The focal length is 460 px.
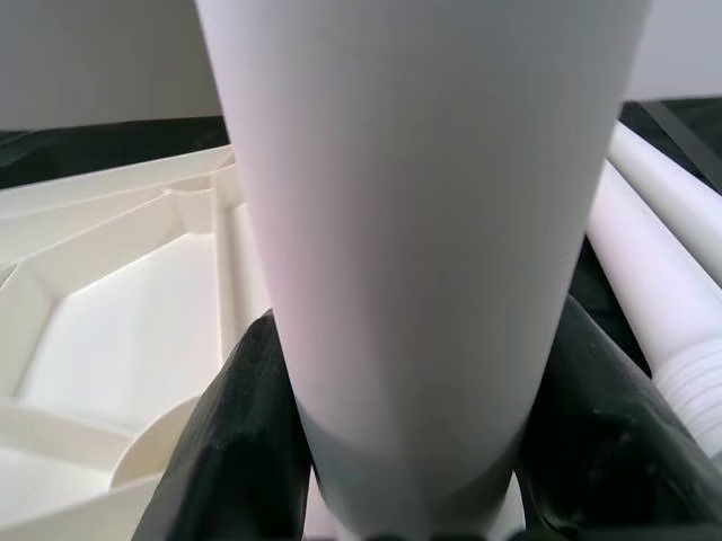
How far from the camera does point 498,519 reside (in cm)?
7.2

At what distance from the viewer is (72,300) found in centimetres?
25.9

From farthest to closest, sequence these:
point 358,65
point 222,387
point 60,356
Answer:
1. point 60,356
2. point 222,387
3. point 358,65

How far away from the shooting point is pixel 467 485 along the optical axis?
0.062 m

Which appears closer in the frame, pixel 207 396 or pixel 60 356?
pixel 207 396

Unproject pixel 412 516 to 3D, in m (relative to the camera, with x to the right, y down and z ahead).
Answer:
(0.007, 0.036, 0.065)

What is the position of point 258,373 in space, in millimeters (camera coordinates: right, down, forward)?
(-14, 15, 64)

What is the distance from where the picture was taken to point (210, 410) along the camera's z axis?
61 millimetres

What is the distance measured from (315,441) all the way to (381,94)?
47mm

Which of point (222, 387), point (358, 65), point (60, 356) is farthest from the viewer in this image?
point (60, 356)

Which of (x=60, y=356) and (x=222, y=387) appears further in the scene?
(x=60, y=356)

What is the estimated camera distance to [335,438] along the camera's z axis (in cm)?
6.0

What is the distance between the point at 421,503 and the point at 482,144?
0.048 metres

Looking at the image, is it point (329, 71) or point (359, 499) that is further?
point (359, 499)

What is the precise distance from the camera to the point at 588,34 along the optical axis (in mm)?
43

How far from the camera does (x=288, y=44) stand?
4.5cm

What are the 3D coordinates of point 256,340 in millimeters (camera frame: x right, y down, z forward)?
(-16, 12, 70)

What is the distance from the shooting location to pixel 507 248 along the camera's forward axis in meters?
0.054

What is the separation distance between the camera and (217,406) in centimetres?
6.1

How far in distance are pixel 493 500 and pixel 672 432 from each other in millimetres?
26

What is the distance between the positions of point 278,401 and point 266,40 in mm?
44
